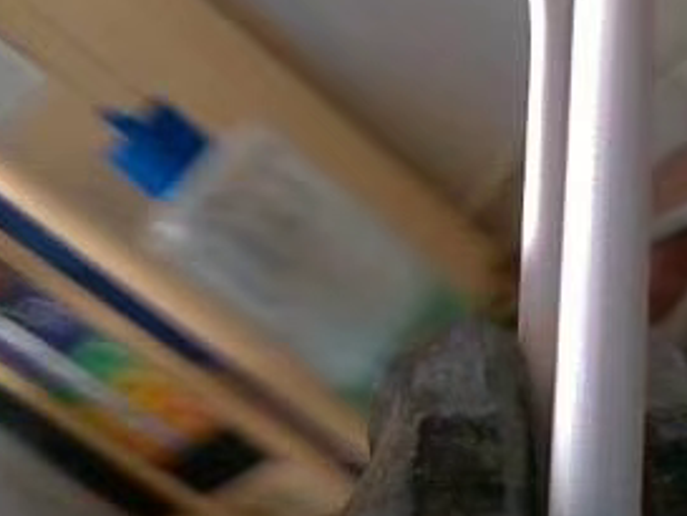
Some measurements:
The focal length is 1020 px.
Q1. So how far away from us is pixel (348, 371) in this picture? Use cm.
A1. 35.6 centimeters or so.

Q2. Which is nearer to the camera, would you say: the white handle seen at (602, 154) or pixel (295, 441)?
A2. The closer one is the white handle seen at (602, 154).

Q3. Which is nearer to us in this shot, pixel (49, 434) or pixel (109, 84)?
A3. Pixel (109, 84) is closer.

Q4. Please determine how far apart pixel (49, 434) and the white handle seen at (602, 154) are. Use cm.
A4. About 43.3 centimeters apart.

Q5. From where this photo was taken, how far away is pixel (247, 461)? Use cm.
A5. Around 42.8 centimeters.

